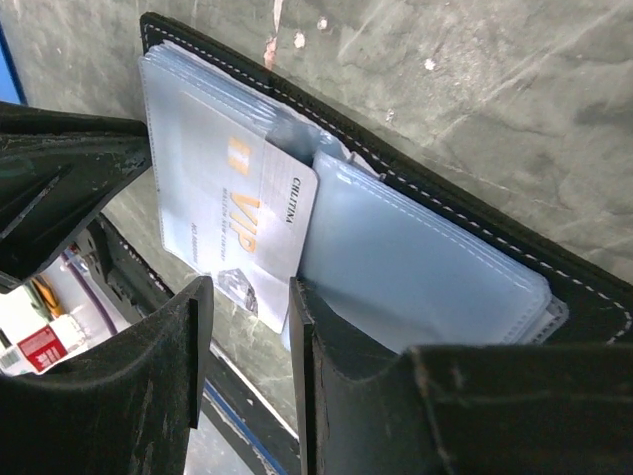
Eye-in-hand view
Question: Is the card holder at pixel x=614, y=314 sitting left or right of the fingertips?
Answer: right

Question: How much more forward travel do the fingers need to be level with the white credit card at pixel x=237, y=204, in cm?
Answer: 1.8

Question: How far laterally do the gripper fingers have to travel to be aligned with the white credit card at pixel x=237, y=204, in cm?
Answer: left 0.4

